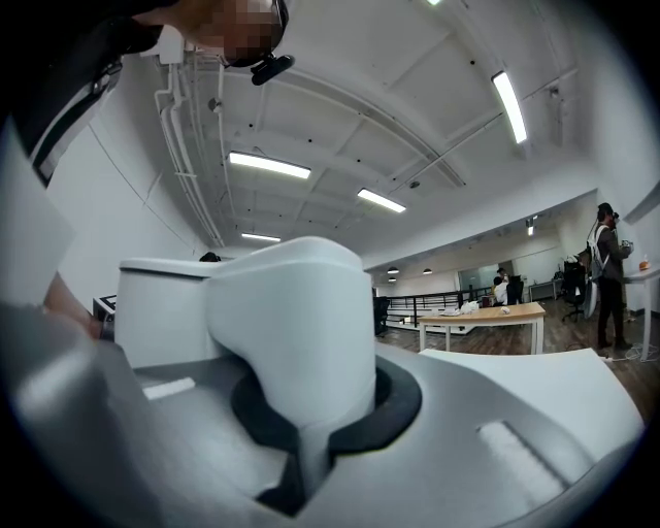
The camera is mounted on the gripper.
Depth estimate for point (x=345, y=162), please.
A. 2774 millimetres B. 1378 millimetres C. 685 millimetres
A
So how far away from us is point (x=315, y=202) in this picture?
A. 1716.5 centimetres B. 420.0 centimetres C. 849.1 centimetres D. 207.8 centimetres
B
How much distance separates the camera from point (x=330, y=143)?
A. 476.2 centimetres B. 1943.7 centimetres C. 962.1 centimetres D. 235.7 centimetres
D
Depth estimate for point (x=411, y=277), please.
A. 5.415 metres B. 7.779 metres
A
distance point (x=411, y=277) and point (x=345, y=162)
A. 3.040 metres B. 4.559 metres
B
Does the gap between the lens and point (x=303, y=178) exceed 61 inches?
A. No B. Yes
B
